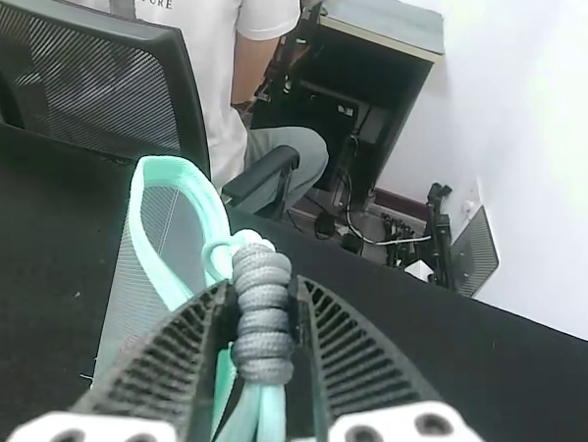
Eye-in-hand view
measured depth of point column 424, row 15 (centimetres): 128.3
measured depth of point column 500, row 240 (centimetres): 99.3
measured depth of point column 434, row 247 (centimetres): 121.0
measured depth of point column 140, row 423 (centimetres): 7.8
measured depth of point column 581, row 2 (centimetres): 92.3
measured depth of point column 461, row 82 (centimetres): 123.5
